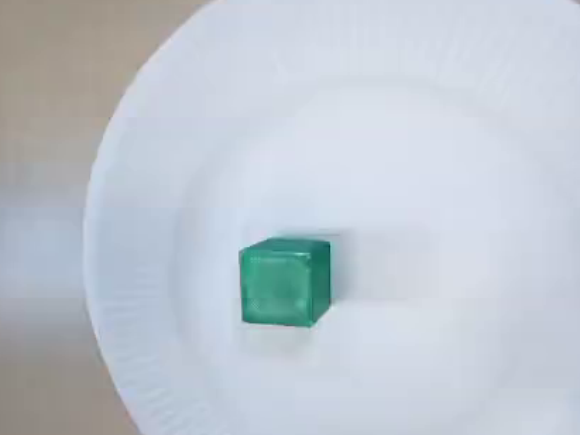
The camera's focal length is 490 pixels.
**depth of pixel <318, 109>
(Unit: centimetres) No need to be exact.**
15 cm

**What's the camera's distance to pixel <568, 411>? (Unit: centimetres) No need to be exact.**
14 cm

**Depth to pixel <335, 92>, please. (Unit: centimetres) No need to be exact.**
15 cm

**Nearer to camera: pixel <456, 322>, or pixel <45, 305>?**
Pixel <456, 322>

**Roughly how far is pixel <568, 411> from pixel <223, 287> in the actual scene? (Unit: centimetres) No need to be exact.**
11 cm

